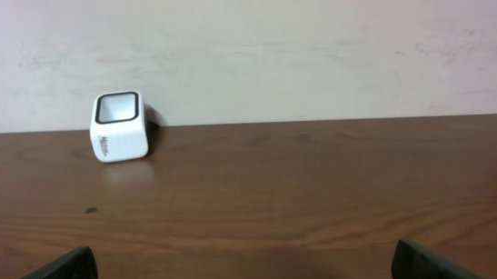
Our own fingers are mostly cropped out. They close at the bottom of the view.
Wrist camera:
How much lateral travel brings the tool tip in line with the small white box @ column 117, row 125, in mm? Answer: left: 196 mm
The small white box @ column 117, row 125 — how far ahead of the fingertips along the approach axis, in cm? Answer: approximately 37.7 cm
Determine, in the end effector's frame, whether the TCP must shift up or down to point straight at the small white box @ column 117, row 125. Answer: down
